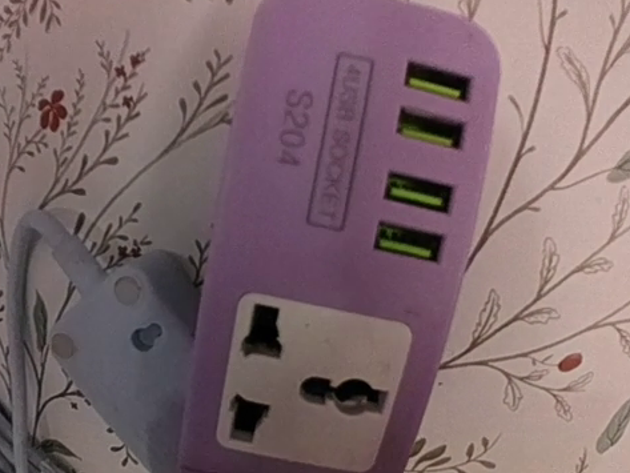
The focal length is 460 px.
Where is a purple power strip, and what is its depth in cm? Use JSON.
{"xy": [321, 131], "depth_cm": 7.8}
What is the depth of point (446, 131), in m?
0.080
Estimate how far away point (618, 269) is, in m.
0.103
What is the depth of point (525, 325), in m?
0.117
